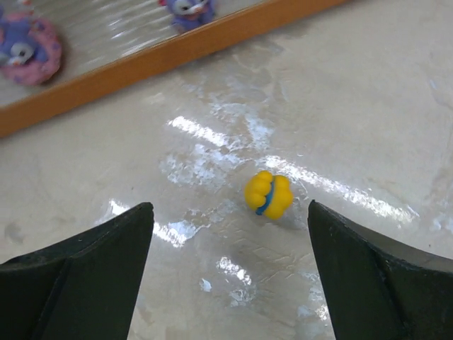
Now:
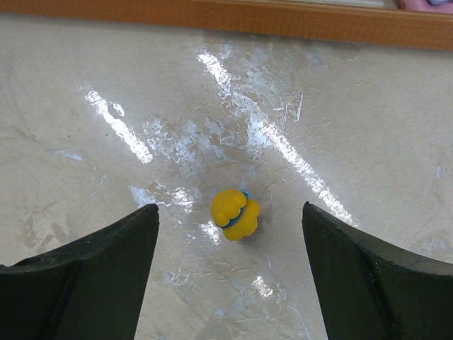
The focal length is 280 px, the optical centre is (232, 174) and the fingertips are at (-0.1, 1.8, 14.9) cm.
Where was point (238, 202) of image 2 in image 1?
[266, 178]
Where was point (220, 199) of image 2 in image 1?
[250, 183]
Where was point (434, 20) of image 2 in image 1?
out of view
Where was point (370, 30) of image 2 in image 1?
[307, 2]
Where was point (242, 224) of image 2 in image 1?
[277, 198]
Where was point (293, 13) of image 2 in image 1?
[239, 20]
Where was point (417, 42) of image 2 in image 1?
out of view
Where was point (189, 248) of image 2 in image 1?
[244, 258]
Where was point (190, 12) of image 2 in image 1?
[160, 58]
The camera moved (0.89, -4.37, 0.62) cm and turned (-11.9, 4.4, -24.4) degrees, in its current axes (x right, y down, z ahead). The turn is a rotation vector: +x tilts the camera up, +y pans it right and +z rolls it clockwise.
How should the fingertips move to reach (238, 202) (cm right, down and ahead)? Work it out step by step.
Same point in image 1: (266, 178)
Lens distortion: small
Without the rotation = (266, 178) rotated by (11.9, -4.4, 24.4) degrees = (253, 130)
Disparity in y = 130 - 202 = -72 px
Pixels from centre = 130 - 174 = -44 px
Depth = (focal length * move down - pixels from centre * move ahead) / disparity = (280 * (-4.37) - (-44) * 0.62) / (-72) = (-1223.6 - (-27.28)) / (-72) = -1196.32 / (-72) = 16.6 cm
Right of the camera = (x - centre x) * depth / focal length = (238 - 232) * 16.6 / 280 = 0.4 cm
Down from the camera = (y - centre y) * depth / focal length = (202 - 174) * 16.6 / 280 = 1.7 cm
Offset = (right, down, depth) - fingertips = (0.4, 1.7, 16.6) - (-0.1, 1.8, 14.9) = (0.5, -0.1, 1.7) cm
Would closing now pinch that exact spot? maybe
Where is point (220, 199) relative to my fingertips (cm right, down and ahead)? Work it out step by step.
Same point in image 1: (250, 183)
Lens distortion: small
Without the rotation = (250, 183) rotated by (11.9, -4.4, 24.4) degrees = (236, 128)
Disparity in y = 128 - 199 = -71 px
Pixels from centre = 128 - 174 = -46 px
Depth = (focal length * move down - pixels from centre * move ahead) / disparity = (280 * (-4.37) - (-46) * 0.62) / (-71) = (-1223.6 - (-28.52)) / (-71) = -1195.08 / (-71) = 16.8 cm
Right of the camera = (x - centre x) * depth / focal length = (220 - 232) * 16.8 / 280 = -0.7 cm
Down from the camera = (y - centre y) * depth / focal length = (199 - 174) * 16.8 / 280 = 1.5 cm
Offset = (right, down, depth) - fingertips = (-0.7, 1.5, 16.8) - (-0.1, 1.8, 14.9) = (-0.6, -0.3, 1.9) cm
Would closing now pinch that exact spot? maybe
